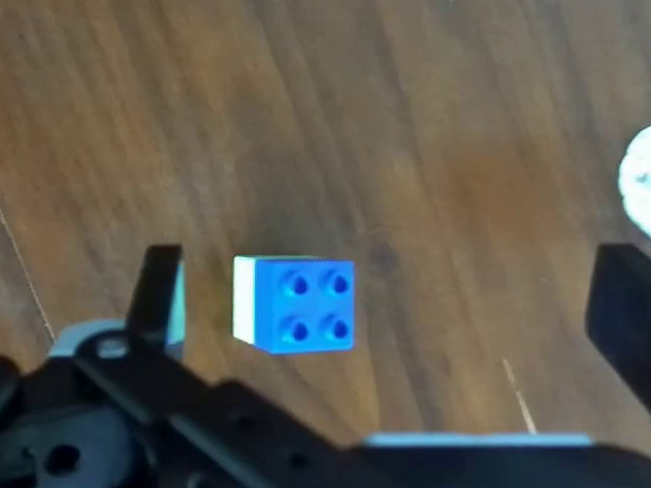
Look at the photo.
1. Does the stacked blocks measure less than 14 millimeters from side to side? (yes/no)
no
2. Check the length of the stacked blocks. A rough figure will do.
47 millimeters
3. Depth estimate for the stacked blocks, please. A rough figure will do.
263 millimeters
